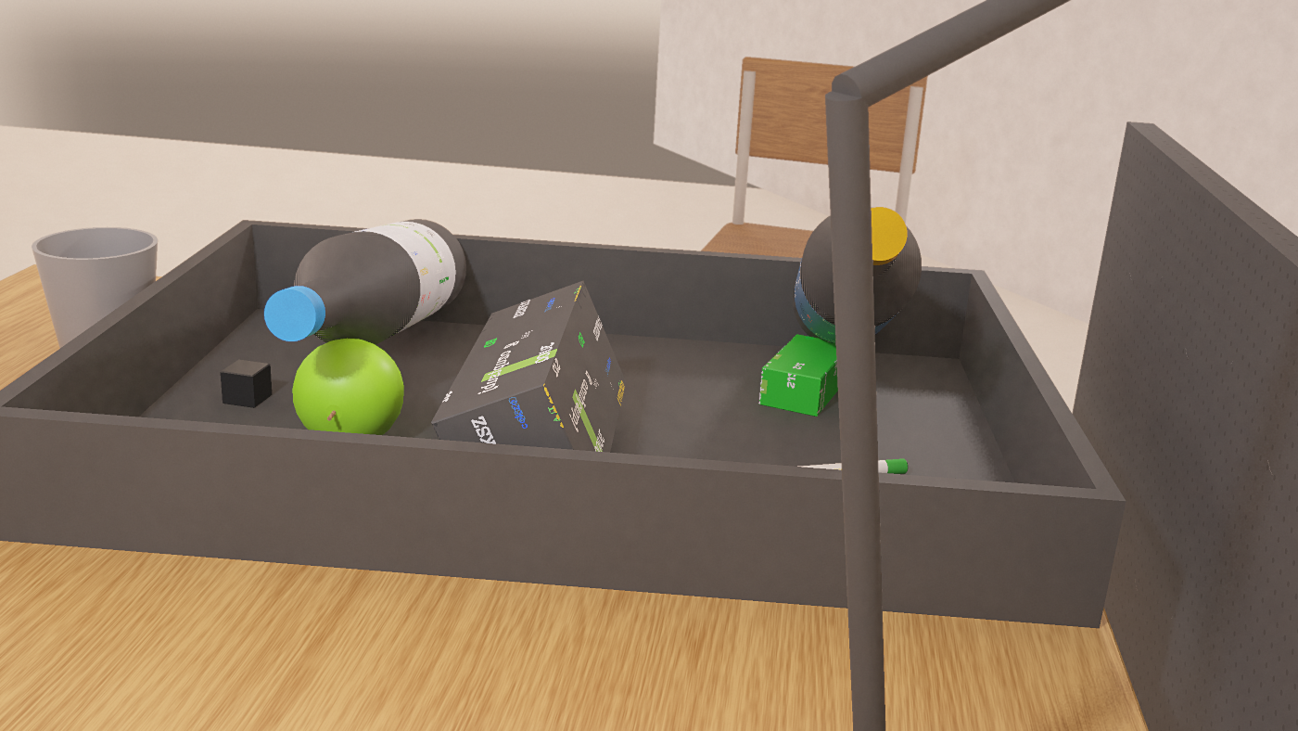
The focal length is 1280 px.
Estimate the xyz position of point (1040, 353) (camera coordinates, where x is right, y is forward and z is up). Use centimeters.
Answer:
(112.7, 367.2, 3.3)

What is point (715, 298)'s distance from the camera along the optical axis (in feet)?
3.368

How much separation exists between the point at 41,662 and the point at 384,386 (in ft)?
0.866

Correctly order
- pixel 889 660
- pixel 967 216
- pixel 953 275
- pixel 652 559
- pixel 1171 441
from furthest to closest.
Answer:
pixel 967 216 → pixel 953 275 → pixel 1171 441 → pixel 652 559 → pixel 889 660

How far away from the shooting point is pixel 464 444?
0.665 metres

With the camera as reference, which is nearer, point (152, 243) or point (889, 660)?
point (889, 660)

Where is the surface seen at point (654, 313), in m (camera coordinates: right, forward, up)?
(0.004, 1.034, 0.042)

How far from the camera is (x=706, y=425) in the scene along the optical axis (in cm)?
88.2

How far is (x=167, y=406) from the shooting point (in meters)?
0.864

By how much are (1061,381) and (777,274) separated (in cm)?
266.3

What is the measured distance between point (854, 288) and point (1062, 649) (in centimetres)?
35.5

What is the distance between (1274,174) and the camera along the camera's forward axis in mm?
3334

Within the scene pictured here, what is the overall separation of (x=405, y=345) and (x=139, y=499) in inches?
13.24

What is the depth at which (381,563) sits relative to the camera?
26.98 inches

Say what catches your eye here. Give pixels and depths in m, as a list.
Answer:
- bottle [370, 283]: 0.807 m
- cube [246, 383]: 0.864 m

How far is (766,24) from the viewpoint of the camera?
5.227 metres

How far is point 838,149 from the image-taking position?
356 millimetres
